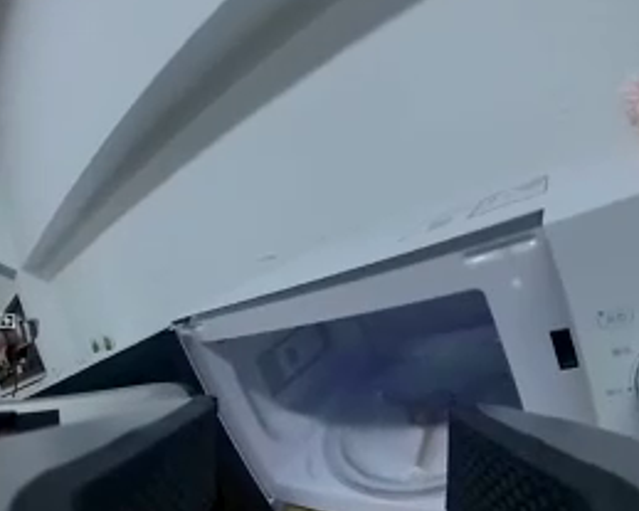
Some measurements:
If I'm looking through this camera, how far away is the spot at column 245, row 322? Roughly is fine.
0.31 m
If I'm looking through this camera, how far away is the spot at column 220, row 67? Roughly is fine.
0.85 m
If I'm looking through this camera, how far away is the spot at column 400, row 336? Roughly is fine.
0.55 m
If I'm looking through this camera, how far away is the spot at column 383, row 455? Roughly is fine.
0.35 m
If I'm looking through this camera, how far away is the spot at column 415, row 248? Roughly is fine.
0.20 m
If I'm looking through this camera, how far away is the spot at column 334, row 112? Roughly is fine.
0.73 m
